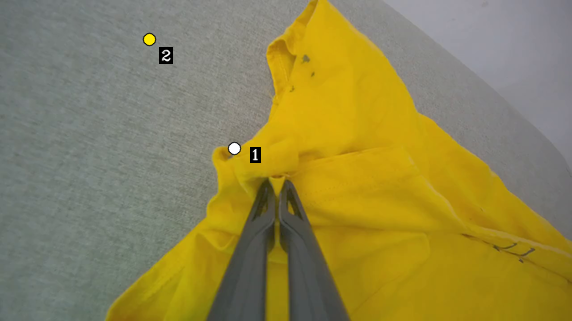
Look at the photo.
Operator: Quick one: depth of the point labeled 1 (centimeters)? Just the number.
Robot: 12.0
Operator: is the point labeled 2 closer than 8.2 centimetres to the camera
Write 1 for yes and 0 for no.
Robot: 0
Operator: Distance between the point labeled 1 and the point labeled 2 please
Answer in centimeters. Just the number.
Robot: 7.9
